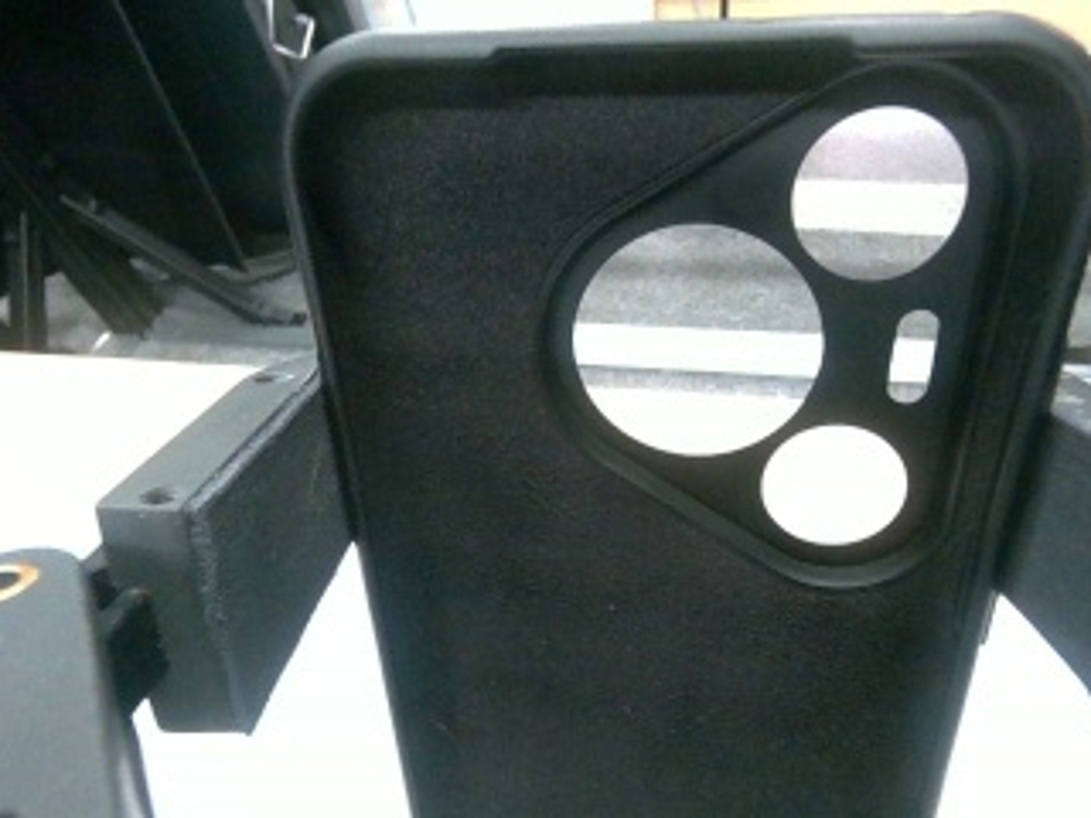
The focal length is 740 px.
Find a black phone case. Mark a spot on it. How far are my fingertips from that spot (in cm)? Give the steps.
Where the fingertips would meet: at (654, 451), depth ≈ 11.2 cm
Black phone case: at (659, 662), depth ≈ 9.6 cm
Forward = object depth - fingertip depth = 9.6 - 11.2 = -1.6 cm
Right of the fingertips ≈ -0.1 cm
Down from the fingertips ≈ 2.6 cm
Distance = √(forward² + right² + down²) = √((-1.6)² + (-0.1)² + 2.6²) = 3.1 cm
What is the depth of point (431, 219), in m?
0.078
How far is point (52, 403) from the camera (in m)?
0.398
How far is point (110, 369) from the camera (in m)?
0.411
